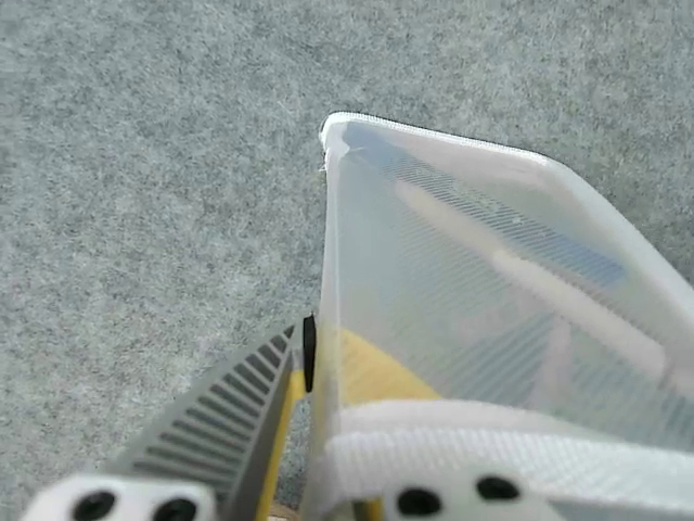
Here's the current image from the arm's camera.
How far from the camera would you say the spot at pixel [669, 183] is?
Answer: Maybe 281 mm.
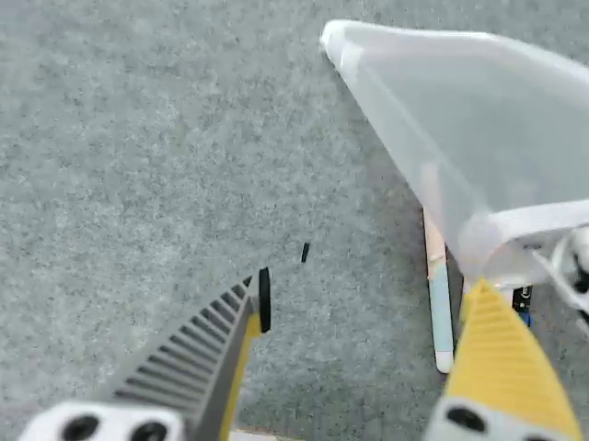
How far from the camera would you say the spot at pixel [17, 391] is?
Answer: Maybe 256 mm.
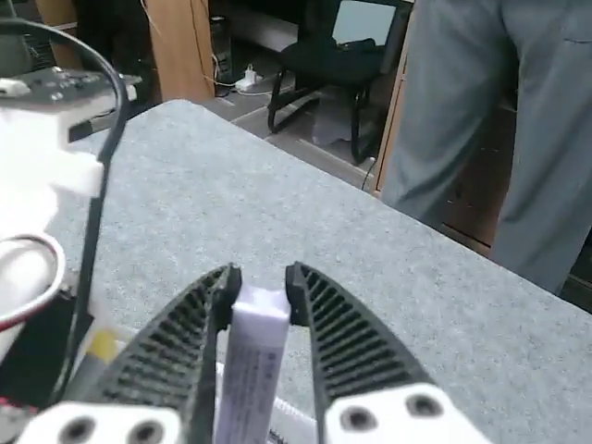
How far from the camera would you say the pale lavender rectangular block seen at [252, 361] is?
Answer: Maybe 123 mm.
